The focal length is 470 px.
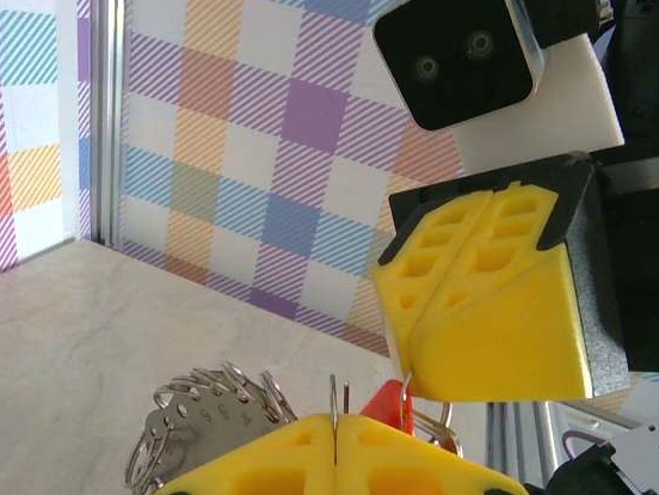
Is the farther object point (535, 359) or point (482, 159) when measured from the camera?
point (482, 159)

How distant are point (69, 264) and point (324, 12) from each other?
1.734ft

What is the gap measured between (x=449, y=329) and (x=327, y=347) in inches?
24.13

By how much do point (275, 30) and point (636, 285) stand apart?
630 mm

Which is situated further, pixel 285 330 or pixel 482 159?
pixel 285 330

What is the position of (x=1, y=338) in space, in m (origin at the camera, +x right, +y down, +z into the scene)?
(-0.394, 0.110, 0.557)

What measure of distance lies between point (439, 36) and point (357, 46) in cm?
53.4

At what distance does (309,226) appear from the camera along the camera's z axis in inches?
29.40

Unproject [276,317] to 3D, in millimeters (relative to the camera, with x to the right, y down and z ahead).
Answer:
(-82, 109, 727)

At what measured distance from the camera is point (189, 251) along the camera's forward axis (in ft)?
2.743

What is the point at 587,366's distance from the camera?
96 mm

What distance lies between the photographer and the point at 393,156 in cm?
66.9

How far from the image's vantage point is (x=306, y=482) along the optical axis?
2.59 inches

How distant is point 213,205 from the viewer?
78.7 centimetres

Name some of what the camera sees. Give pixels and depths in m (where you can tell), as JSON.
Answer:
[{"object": "red-headed key", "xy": [385, 403], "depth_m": 0.098}, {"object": "keyring", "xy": [201, 422]}]

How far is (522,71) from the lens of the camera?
0.447ft

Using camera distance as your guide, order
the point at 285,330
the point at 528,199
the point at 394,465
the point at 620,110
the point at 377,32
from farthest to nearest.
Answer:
1. the point at 285,330
2. the point at 620,110
3. the point at 377,32
4. the point at 528,199
5. the point at 394,465

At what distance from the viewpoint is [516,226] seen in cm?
11.2
